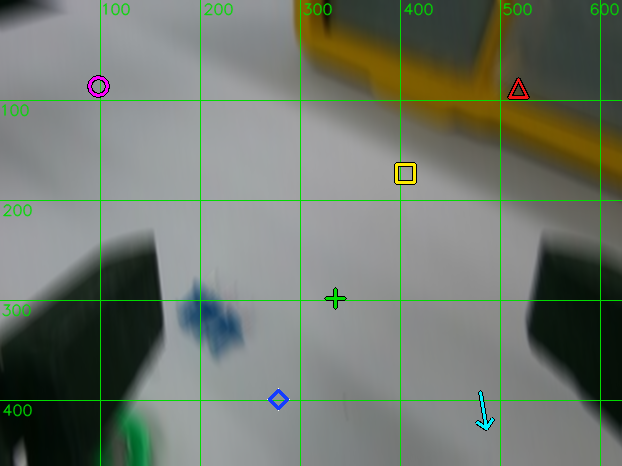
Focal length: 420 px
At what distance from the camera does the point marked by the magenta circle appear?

29.4 centimeters

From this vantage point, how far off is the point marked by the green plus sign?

18.1 centimeters

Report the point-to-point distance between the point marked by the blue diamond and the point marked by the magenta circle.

25.7 centimeters

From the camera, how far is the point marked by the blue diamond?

15.3 centimeters

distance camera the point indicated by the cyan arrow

14.7 centimeters

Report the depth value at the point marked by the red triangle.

23.7 centimeters

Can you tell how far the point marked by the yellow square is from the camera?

23.5 centimeters

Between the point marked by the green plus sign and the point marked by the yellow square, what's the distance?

9.1 centimeters

